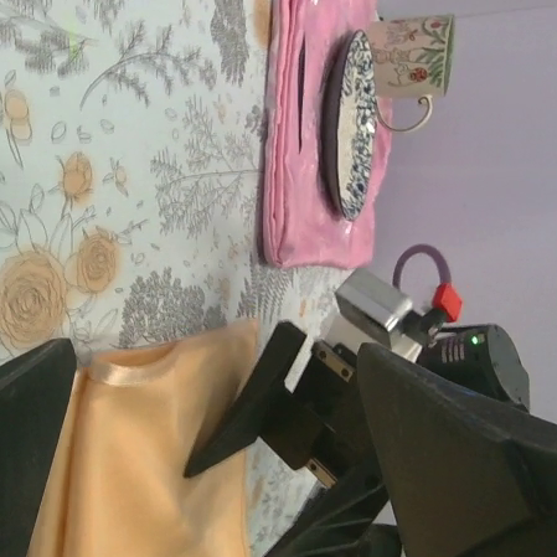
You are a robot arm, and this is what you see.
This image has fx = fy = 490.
Prompt: What's the distance from my viewpoint to the cloth at pixel (122, 517), in centimeters? Reply in plain English.
Response: I'd estimate 24.9 centimeters.

Prompt: The cloth at pixel (122, 517) is on the left or the right of the end effector? Reply in plain English.
Response: left

